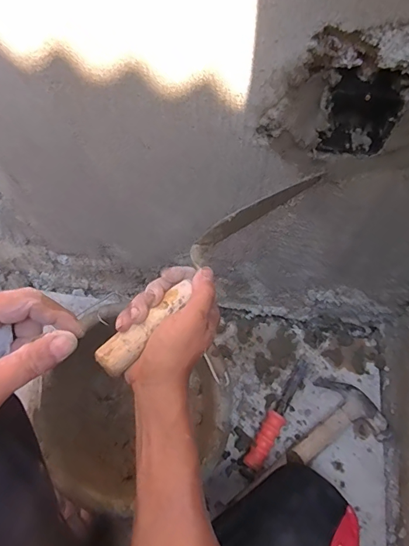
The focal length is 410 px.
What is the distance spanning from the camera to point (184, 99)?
1.321 ft

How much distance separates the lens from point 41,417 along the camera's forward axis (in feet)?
1.788

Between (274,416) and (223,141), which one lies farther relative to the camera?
(274,416)

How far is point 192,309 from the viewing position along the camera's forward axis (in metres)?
0.378

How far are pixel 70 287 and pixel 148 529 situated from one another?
50.8 cm

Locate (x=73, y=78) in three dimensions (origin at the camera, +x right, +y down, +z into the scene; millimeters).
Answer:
(-131, -195, 400)

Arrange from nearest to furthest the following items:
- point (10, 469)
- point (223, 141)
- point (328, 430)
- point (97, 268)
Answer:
point (10, 469) < point (223, 141) < point (328, 430) < point (97, 268)

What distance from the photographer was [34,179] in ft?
1.790

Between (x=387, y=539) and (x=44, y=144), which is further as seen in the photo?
(x=387, y=539)

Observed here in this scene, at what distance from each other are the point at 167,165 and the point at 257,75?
158 mm

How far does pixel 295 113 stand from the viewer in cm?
40.3

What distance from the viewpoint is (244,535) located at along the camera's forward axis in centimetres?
48.2

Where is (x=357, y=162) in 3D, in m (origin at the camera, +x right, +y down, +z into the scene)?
(0.166, -0.120, 0.442)

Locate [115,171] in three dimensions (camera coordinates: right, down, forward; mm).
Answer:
(-112, -127, 509)

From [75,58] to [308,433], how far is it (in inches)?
24.12

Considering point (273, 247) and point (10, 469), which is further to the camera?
point (273, 247)

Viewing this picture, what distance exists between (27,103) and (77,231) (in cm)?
23.5

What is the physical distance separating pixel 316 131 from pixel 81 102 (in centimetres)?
24.8

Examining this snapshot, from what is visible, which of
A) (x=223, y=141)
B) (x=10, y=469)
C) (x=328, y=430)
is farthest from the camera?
(x=328, y=430)

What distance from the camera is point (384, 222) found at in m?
0.515

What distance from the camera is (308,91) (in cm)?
38.6

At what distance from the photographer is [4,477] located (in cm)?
32.6

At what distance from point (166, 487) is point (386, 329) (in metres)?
0.523
